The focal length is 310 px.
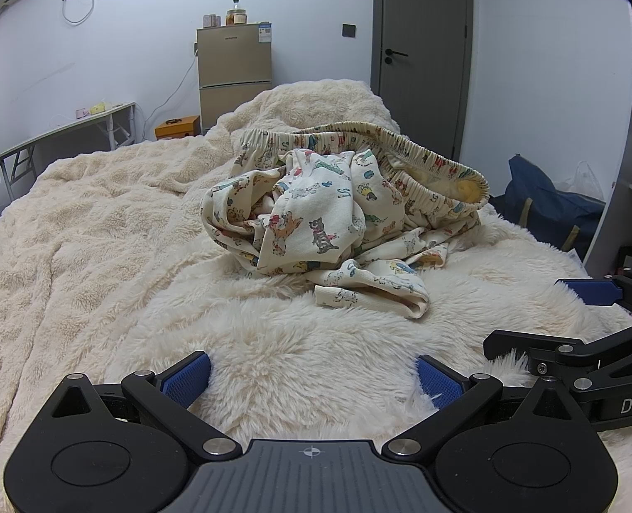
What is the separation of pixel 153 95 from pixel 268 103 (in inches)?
55.92

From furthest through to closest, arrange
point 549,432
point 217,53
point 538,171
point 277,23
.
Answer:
point 277,23, point 217,53, point 538,171, point 549,432

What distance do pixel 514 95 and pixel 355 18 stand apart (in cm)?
110.6

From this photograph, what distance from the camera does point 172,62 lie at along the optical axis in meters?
1.530

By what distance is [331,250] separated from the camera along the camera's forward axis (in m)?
0.199

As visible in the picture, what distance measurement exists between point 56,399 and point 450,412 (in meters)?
0.115

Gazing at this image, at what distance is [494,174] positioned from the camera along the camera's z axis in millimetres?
1823

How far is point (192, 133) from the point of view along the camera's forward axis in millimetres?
1534

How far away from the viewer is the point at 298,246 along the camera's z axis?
20.0 cm

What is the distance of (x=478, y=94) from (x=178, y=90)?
199.9cm

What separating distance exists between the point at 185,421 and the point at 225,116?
0.883 m

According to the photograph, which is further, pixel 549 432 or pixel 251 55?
pixel 251 55

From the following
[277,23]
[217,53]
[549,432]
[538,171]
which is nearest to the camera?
[549,432]

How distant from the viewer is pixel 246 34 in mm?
1270

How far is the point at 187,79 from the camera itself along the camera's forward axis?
63.51 inches

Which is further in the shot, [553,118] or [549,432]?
[553,118]

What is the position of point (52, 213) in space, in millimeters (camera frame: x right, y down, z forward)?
(-642, -123, 556)

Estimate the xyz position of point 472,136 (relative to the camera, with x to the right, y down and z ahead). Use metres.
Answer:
(1.138, -0.897, 1.956)

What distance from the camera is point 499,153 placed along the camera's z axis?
5.697ft

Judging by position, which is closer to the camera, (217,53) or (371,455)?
(371,455)

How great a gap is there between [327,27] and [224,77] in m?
0.788

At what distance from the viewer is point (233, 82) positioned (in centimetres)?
140.5

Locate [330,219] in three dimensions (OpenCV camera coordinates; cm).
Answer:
(0.9, -2.4, 20.0)
